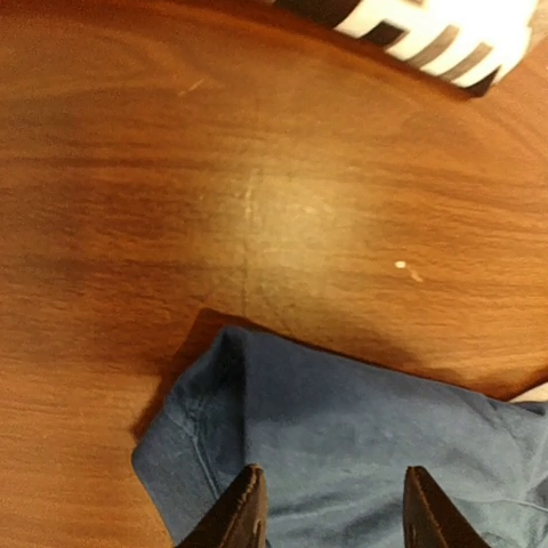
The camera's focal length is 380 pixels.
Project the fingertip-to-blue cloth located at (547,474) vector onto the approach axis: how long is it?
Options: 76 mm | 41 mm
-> 76 mm
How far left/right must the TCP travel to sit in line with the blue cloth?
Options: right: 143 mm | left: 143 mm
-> right: 143 mm
